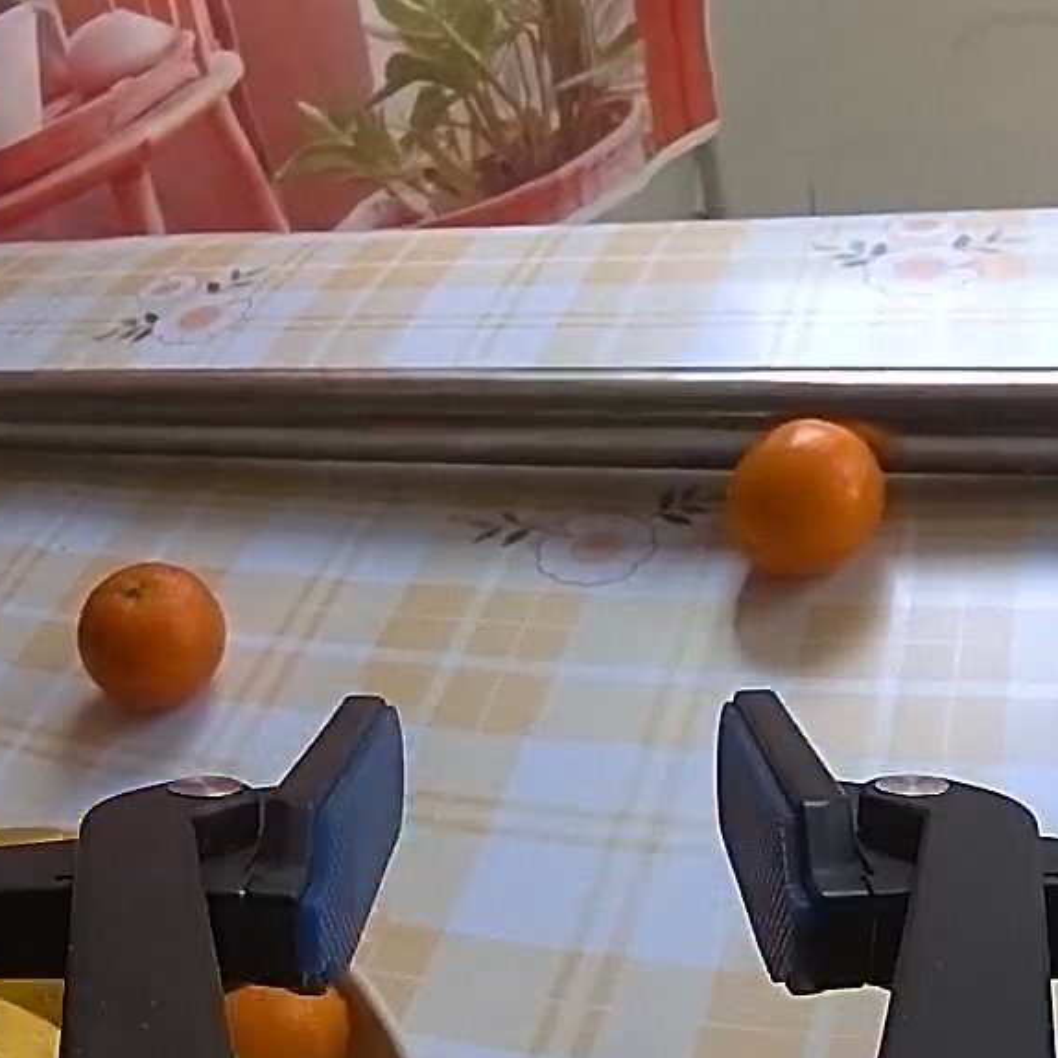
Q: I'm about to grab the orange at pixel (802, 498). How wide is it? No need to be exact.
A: 4 centimeters
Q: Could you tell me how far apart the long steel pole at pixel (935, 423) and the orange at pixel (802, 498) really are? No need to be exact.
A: 5 centimeters
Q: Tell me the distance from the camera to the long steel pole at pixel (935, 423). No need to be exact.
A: 34 centimeters
